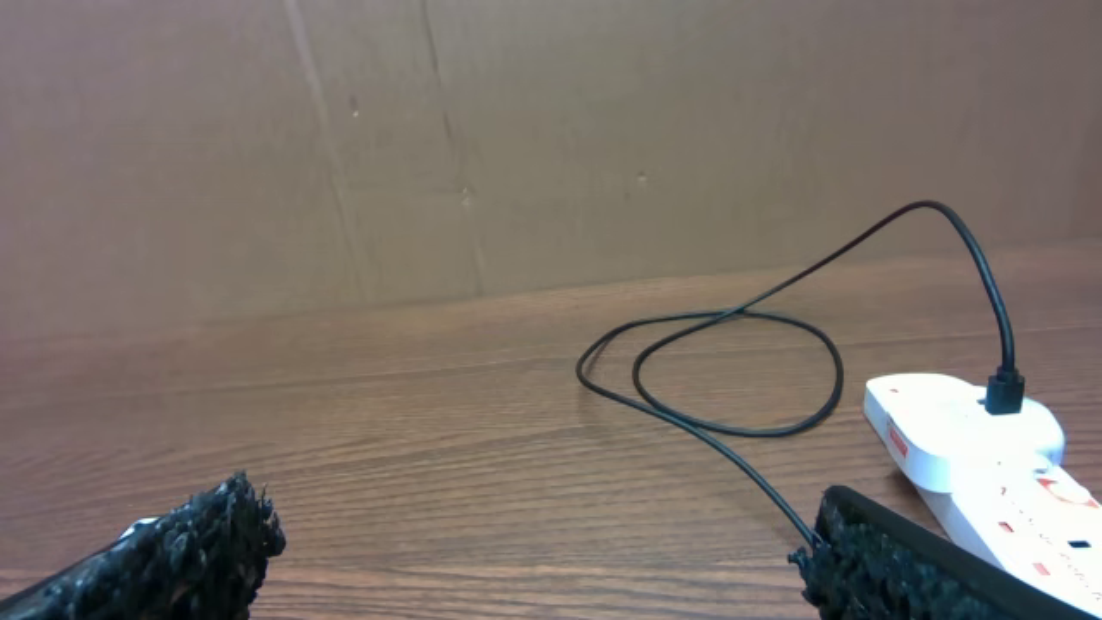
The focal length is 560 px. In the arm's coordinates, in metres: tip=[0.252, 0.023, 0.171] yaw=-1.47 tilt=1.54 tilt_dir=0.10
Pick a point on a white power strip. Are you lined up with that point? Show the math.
White power strip: at (1016, 510)
Spot straight below the gripper: below the image
Error right in the image ≈ 0.199 m
Error up in the image ≈ 0.124 m
Image right, in the arm's axes = (cos(yaw), sin(yaw)) = (cos(-1.47), sin(-1.47)) = (0.101, -0.995)
Image up, in the arm's axes = (-sin(yaw), cos(yaw)) = (0.995, 0.101)
Move = error right · image right + error up · image up = 0.199 · (0.101, -0.995) + 0.124 · (0.995, 0.101) = (0.143, -0.185) m
Goal = tip + move = (0.252, 0.023) + (0.143, -0.185) = (0.395, -0.162) m
Distance to move = √(0.143² + (-0.185)²) = 0.234 m
Lined up (within 0.02 m)? 0.234 ≥ 0.02, so no
